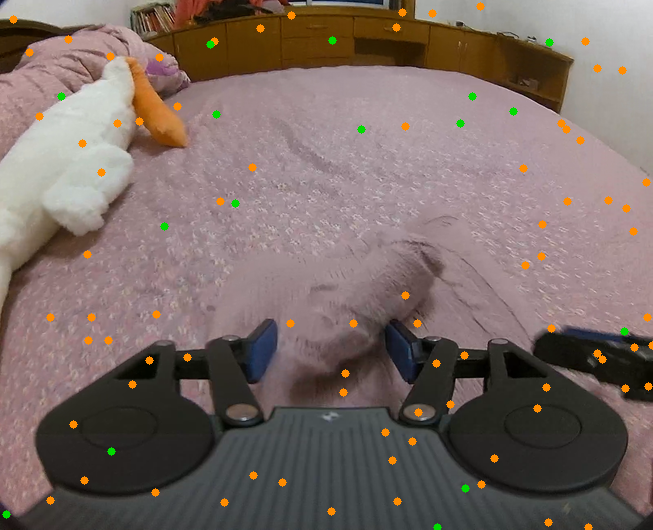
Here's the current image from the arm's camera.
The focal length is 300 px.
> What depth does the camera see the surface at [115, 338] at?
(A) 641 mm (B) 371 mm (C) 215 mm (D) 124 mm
C
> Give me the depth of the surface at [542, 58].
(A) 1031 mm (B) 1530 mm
B
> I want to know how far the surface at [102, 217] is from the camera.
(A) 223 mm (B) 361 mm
B
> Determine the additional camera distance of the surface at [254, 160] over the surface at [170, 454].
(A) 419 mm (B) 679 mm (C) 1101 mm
A
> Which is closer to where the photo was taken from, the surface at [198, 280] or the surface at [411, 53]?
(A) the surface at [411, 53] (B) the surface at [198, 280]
B
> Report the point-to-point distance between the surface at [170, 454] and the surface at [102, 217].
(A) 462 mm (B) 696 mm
A
